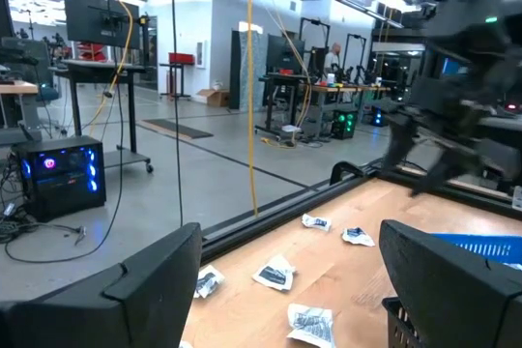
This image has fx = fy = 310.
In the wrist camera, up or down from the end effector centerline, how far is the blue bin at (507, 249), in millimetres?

174 mm down

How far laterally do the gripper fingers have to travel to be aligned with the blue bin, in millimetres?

314 mm right

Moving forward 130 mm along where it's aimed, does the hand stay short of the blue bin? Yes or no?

yes

